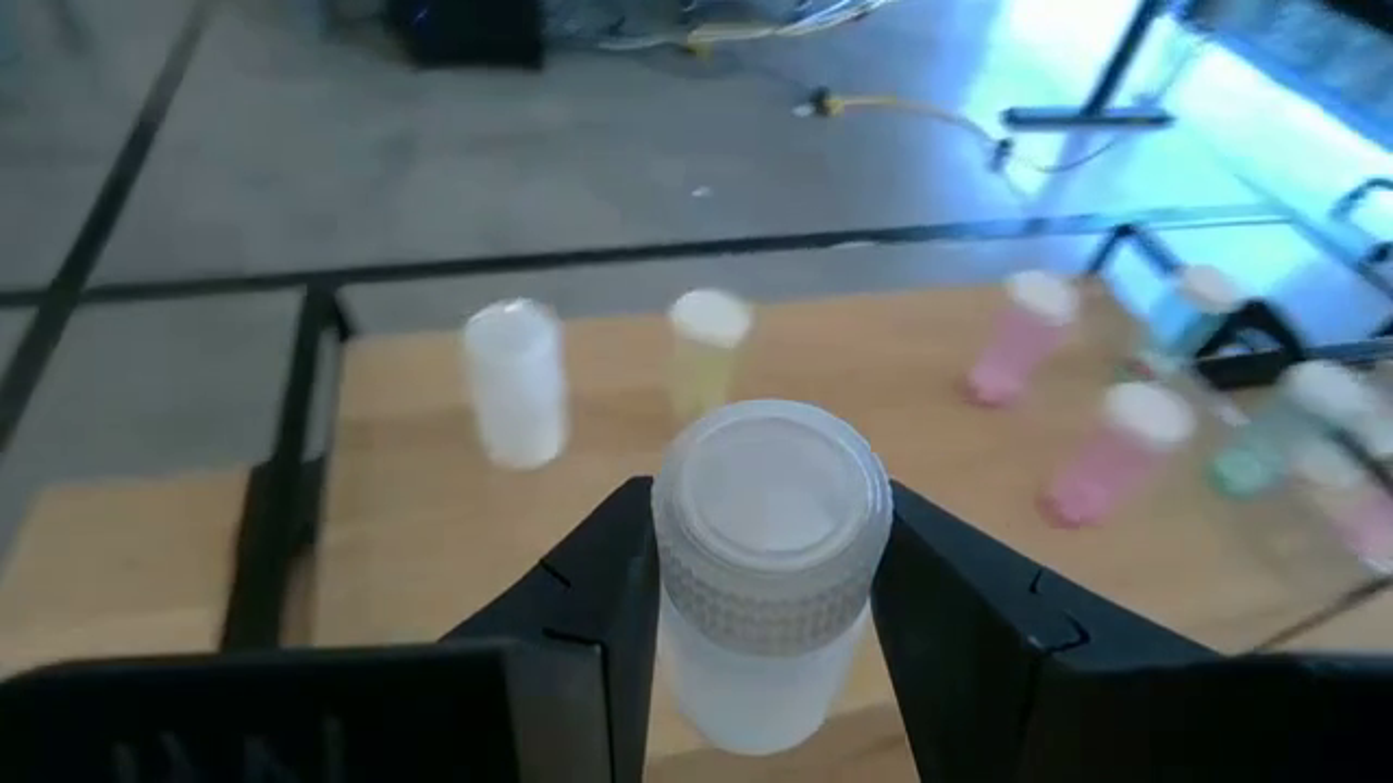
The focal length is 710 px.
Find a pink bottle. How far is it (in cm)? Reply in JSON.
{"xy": [1032, 327], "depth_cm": 29.0}
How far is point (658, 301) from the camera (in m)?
1.85
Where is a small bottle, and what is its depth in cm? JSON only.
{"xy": [1187, 316], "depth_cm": 31.2}
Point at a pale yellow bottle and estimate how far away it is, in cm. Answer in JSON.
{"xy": [708, 314], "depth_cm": 26.0}
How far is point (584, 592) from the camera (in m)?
0.07
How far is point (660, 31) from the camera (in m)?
2.90
